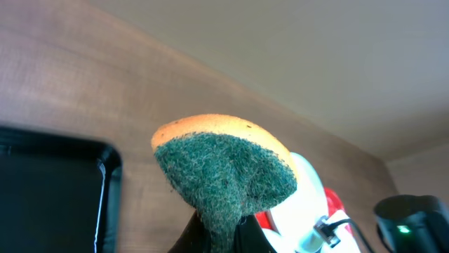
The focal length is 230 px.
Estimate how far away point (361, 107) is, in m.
0.664
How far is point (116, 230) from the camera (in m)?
0.241
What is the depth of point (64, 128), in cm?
25.7
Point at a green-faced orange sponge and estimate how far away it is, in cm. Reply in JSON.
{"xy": [226, 164], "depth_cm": 7.4}
